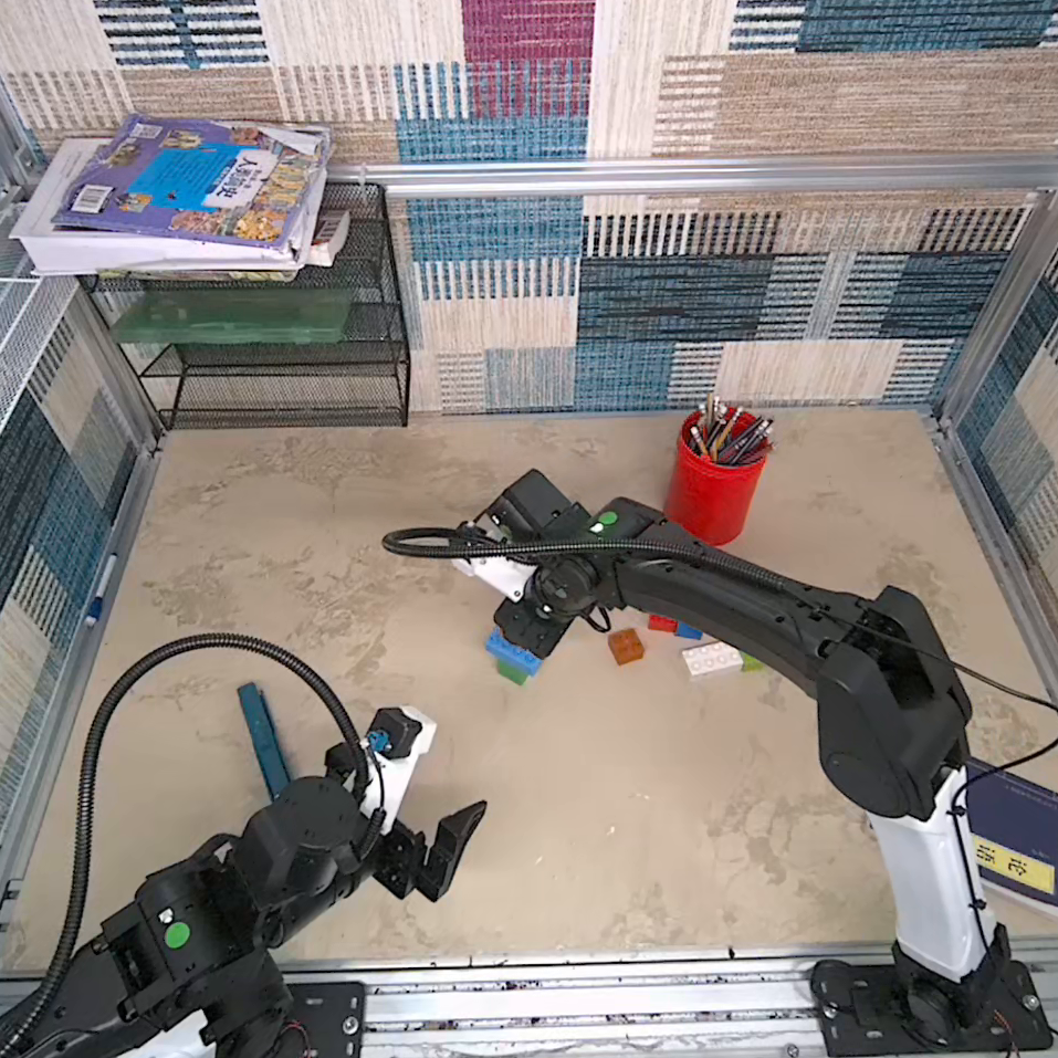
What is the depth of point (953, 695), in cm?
55.8
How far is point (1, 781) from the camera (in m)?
0.916
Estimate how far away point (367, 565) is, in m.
1.075
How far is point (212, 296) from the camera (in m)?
1.073
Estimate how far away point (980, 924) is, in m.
0.625
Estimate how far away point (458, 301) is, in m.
1.119
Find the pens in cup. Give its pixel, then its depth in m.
(730, 435), 1.038 m
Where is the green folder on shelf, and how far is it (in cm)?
(135, 315), 100.9 cm
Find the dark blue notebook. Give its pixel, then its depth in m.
(1020, 836), 0.847 m
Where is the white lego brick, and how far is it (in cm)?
(711, 658), 96.2 cm
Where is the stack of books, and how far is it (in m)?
(158, 198), 0.808 m
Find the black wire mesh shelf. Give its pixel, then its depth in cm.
(316, 342), 96.1 cm
